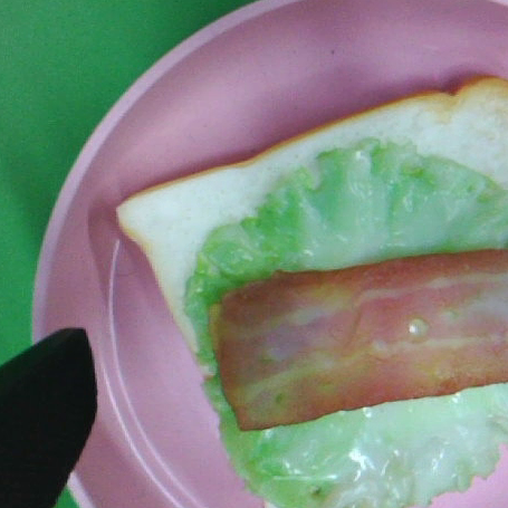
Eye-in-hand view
1. how should the end effector move to reach the plate at (324,50), relative to itself
A. right 0.004 metres / up 0.060 metres / forward 0.077 metres B. right 0.004 metres / down 0.060 metres / forward 0.077 metres
A
